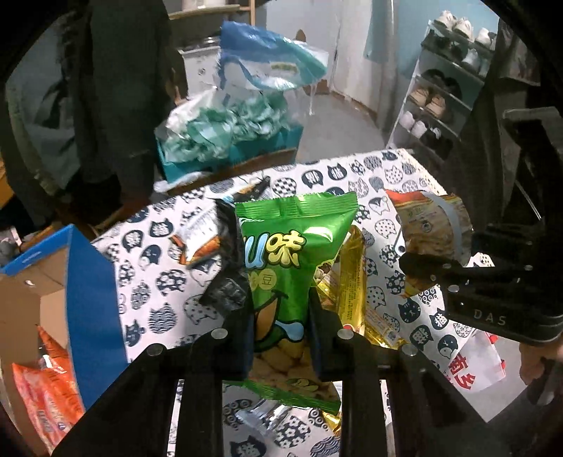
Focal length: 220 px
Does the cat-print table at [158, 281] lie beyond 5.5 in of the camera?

Yes

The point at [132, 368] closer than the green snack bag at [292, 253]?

Yes

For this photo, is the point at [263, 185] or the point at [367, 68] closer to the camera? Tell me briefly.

The point at [263, 185] is the nearer one.

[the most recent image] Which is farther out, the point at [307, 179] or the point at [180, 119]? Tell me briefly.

The farther one is the point at [180, 119].

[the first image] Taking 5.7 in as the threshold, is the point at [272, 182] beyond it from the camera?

Yes

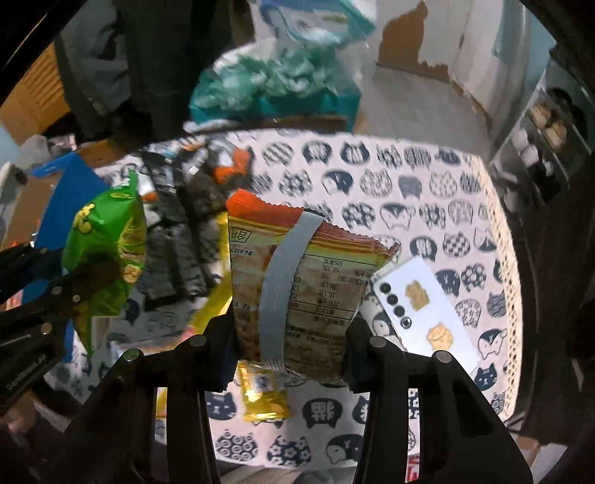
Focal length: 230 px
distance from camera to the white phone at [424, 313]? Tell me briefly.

I'd estimate 8.1 in.

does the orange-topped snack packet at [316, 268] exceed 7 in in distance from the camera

No

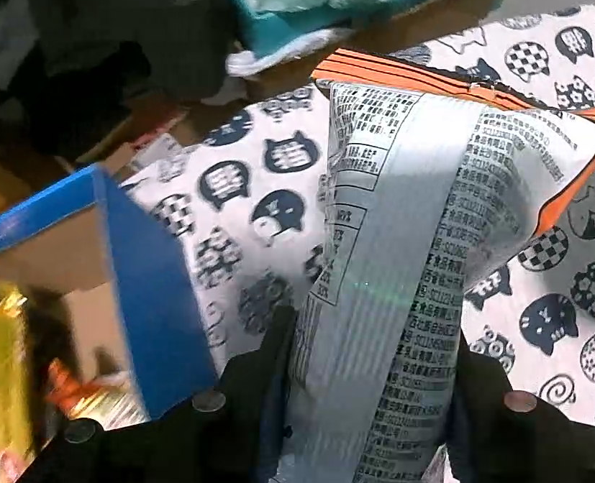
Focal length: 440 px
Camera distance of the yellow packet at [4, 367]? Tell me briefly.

Estimated at 8.2 in.

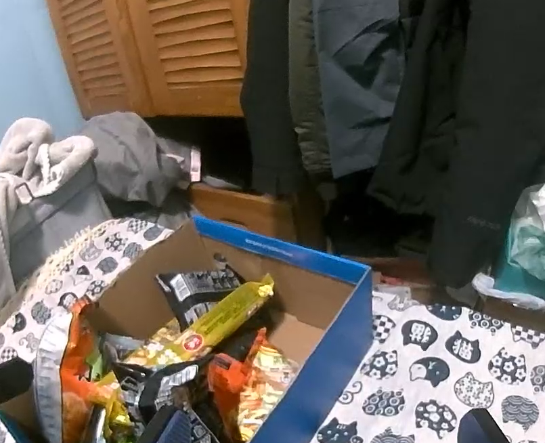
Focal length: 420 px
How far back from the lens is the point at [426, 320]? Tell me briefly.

I'd say 16.0 in.

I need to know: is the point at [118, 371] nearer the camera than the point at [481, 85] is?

Yes

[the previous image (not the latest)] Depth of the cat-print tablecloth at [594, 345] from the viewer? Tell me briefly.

Close to 8.9 in.

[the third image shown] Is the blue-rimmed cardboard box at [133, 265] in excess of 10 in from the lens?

No

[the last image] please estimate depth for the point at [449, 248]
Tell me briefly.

Around 20.1 in.

